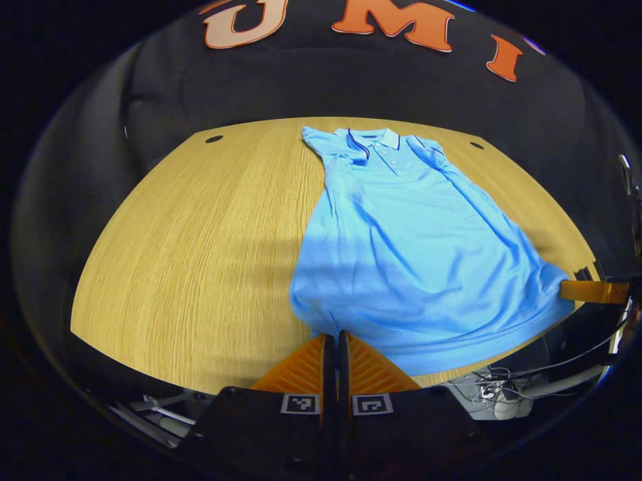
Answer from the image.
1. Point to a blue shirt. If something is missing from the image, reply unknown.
(415,261)
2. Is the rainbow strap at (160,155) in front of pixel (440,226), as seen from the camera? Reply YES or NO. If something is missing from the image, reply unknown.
unknown
